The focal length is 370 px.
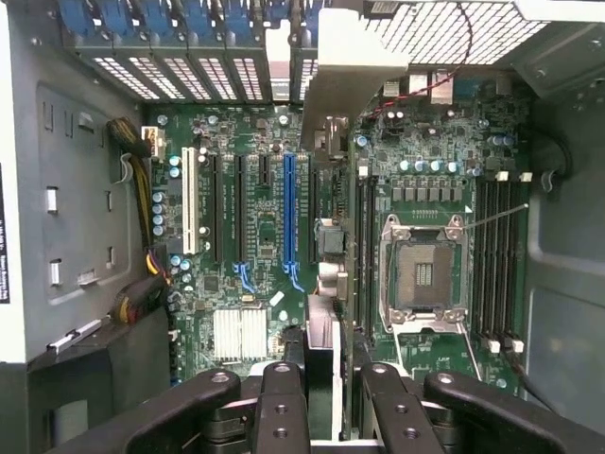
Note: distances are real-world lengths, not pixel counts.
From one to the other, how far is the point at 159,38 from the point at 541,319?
1.136 ft

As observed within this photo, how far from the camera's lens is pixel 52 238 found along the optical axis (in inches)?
7.61

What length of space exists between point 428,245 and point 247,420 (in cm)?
25.6

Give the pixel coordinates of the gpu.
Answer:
(324, 251)

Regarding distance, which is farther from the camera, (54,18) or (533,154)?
(533,154)

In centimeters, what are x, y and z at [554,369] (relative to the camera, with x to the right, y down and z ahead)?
(20.1, 10.9, 29.2)

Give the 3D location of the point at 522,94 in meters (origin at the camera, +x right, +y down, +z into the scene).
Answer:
(0.189, -0.118, 0.315)

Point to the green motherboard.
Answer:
(255,236)

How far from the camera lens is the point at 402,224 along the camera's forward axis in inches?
12.59

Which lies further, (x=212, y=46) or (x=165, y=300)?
(x=165, y=300)

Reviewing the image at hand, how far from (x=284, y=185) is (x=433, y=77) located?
0.471ft

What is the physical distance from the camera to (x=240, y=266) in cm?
30.6

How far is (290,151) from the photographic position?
31.3 cm

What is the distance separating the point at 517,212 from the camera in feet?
1.05

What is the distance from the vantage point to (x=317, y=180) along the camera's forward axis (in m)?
0.31

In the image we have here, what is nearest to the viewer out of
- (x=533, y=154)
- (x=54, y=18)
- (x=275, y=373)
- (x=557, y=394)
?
(x=275, y=373)

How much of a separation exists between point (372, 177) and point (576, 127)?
0.15m

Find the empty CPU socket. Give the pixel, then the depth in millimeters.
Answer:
[423,274], 321 millimeters

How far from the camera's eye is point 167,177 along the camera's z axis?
31.0 centimetres

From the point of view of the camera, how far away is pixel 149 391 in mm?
262
